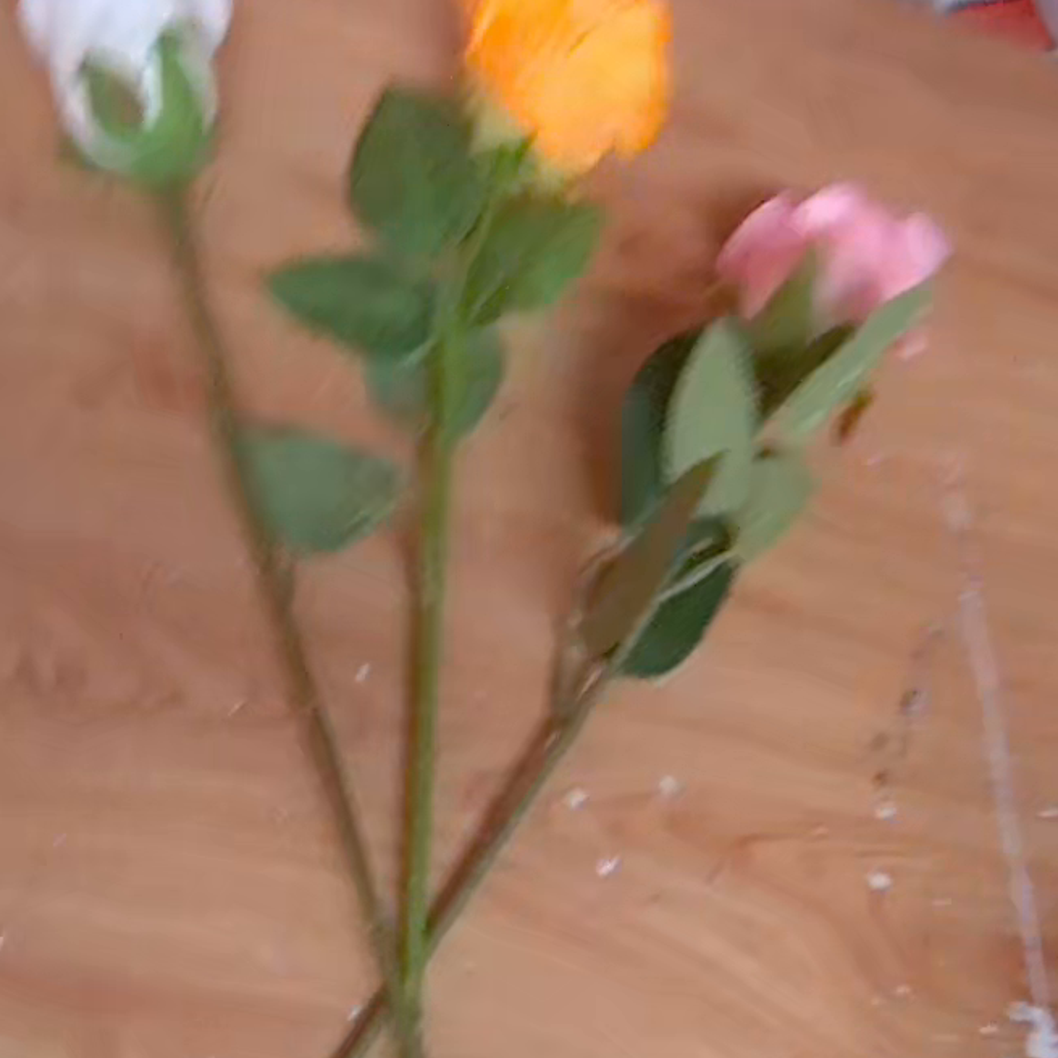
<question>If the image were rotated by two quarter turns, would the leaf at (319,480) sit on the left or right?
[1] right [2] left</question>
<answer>[1]</answer>
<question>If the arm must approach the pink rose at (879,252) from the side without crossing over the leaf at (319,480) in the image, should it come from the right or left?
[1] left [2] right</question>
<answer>[2]</answer>
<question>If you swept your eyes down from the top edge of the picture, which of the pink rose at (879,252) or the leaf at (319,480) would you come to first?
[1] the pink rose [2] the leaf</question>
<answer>[1]</answer>
